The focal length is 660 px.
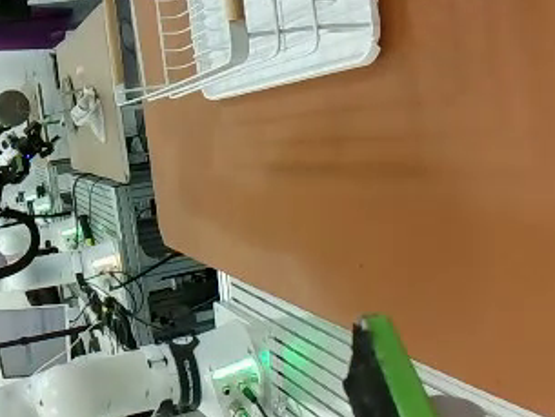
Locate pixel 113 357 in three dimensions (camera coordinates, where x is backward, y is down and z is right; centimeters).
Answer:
(-106.6, 25.2, -26.9)

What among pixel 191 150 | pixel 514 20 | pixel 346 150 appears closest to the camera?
pixel 514 20

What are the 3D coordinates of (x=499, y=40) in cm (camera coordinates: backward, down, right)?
(-43.1, -11.2, 15.6)

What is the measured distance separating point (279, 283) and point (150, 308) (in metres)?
1.44

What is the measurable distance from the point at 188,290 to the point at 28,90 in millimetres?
2268

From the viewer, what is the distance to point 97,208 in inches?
94.26

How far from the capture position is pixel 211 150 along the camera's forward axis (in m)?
0.97

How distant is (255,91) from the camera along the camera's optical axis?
0.80m

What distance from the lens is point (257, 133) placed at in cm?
81.8

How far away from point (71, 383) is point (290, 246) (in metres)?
0.46

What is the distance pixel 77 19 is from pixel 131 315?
10.186 ft

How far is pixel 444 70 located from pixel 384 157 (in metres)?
0.11

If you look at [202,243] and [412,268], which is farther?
[202,243]

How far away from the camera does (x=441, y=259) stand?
524 mm

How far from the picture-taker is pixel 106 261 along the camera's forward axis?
7.061 feet

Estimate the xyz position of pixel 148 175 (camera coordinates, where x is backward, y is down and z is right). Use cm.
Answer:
(-216.5, -10.8, -42.6)

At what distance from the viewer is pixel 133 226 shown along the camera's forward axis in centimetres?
214.2

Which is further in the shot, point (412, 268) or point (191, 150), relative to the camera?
point (191, 150)

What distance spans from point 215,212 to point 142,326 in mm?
1258

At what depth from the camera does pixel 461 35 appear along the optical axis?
0.46 meters

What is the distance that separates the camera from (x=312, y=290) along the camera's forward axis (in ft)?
2.41

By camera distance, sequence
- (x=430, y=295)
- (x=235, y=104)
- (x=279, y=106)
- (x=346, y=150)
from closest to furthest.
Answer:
(x=430, y=295) < (x=346, y=150) < (x=279, y=106) < (x=235, y=104)

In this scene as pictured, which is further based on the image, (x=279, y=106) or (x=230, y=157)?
(x=230, y=157)
